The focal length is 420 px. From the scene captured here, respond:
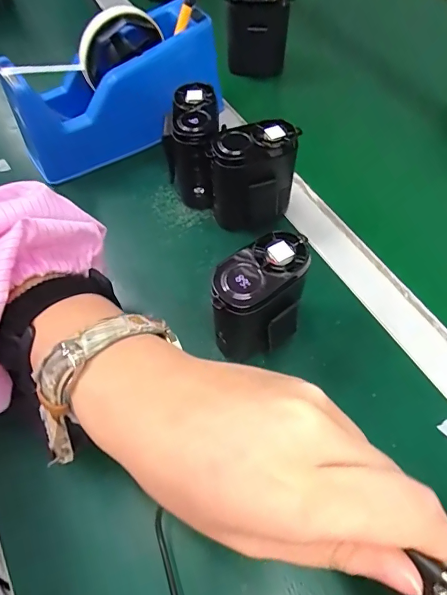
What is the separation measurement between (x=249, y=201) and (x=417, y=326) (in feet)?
0.548

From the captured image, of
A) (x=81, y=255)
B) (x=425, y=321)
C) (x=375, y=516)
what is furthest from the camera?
(x=425, y=321)

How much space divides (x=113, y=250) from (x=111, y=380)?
0.204m

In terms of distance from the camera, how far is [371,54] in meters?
0.656

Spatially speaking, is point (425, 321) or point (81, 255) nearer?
point (81, 255)

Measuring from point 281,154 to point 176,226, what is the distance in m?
0.116

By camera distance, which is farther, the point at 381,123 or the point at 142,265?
the point at 381,123

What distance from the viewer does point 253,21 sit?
0.470 meters

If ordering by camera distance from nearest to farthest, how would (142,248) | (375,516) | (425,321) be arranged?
(375,516) < (425,321) < (142,248)

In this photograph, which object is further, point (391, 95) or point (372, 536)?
point (391, 95)

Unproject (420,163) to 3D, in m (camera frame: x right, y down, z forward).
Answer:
(0.391, -0.266, 0.834)

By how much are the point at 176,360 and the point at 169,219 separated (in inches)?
8.99

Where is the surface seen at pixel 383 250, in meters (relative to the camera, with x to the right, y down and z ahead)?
(0.353, -0.103, 0.926)

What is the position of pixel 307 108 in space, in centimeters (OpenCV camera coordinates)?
(12.9, -28.9, 64.3)

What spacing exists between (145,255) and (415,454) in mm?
265

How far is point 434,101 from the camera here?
2.543 ft

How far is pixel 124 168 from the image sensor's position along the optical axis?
427 mm

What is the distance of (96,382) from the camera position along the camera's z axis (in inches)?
6.93

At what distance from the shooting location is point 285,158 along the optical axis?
32.3cm

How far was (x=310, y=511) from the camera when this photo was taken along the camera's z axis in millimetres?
117

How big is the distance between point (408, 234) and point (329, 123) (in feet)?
1.140

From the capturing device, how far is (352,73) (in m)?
0.653

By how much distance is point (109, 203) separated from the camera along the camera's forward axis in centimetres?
39.9
